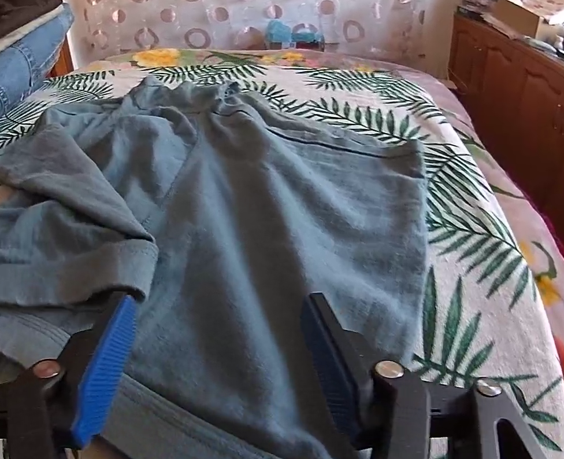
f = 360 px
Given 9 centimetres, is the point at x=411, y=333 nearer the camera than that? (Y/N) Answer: N
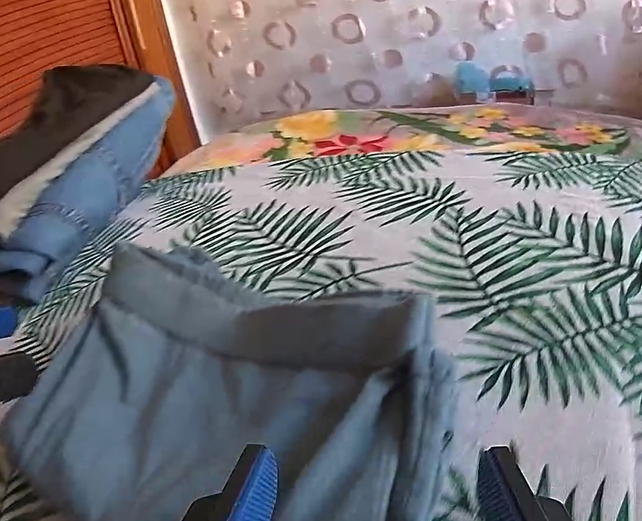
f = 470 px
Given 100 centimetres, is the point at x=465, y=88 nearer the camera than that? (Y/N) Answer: N
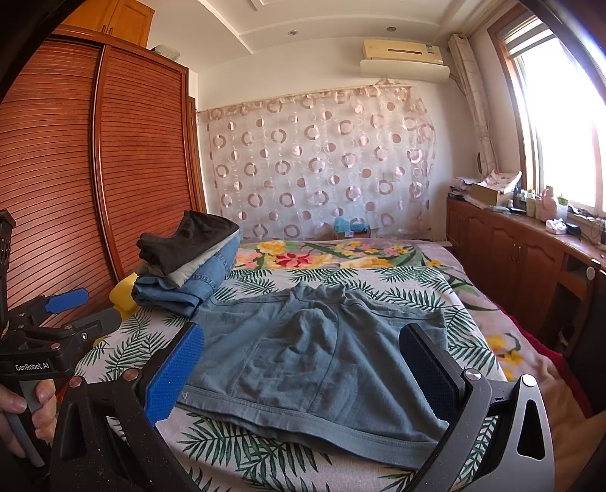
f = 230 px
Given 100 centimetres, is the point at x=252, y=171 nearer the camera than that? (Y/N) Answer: N
